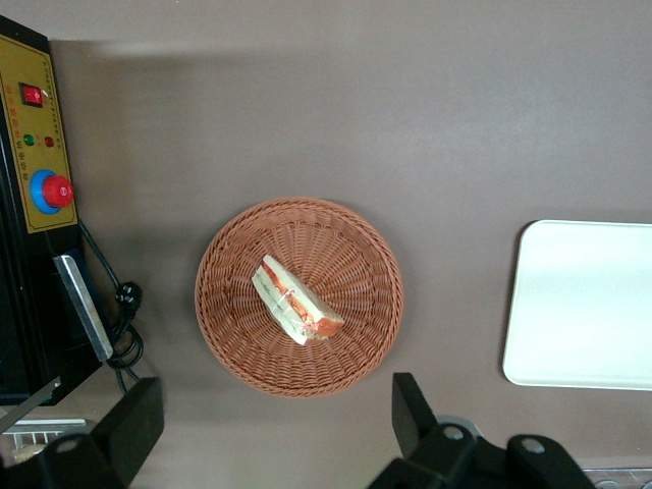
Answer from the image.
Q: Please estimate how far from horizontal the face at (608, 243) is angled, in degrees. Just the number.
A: 1
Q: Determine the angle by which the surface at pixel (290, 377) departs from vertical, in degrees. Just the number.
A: 36
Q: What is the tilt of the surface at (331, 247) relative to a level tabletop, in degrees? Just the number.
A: 6
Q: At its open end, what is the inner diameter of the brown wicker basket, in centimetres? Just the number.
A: 27.7
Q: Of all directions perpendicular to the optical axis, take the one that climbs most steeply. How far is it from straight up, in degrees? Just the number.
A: 80
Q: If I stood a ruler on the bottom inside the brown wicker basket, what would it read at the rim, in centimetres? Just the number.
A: 4.4
